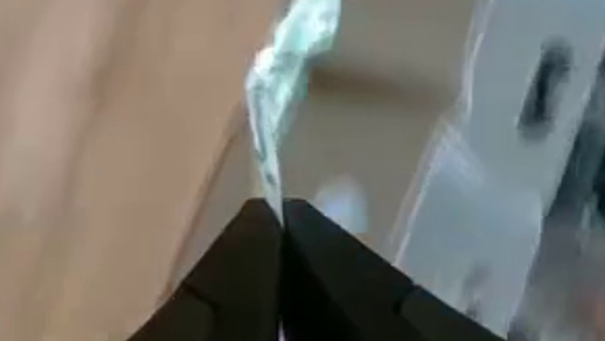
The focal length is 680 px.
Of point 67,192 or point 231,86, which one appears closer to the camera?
point 67,192

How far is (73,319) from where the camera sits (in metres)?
0.228

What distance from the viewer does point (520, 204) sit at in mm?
377

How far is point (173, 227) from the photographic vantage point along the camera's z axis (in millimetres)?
258

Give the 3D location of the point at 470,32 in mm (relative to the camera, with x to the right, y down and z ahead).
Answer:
(53, -45, 222)

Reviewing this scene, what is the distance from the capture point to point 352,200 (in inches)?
8.74

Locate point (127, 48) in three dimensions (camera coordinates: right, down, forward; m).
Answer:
(-0.056, -0.039, 0.209)

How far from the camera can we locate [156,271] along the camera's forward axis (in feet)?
0.846

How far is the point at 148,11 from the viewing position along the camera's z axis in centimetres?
21.1

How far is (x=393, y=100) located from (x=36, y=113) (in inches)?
4.64

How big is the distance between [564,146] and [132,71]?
10.36 inches

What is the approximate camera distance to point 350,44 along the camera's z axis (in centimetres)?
24.5

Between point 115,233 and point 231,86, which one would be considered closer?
point 115,233

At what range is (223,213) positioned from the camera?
0.800 ft

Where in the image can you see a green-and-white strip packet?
(294, 46)

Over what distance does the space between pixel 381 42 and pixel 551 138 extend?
187 millimetres

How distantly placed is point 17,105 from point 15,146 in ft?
0.041

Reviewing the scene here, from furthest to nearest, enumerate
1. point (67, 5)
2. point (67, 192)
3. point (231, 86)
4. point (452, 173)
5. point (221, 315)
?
point (452, 173)
point (231, 86)
point (67, 192)
point (67, 5)
point (221, 315)
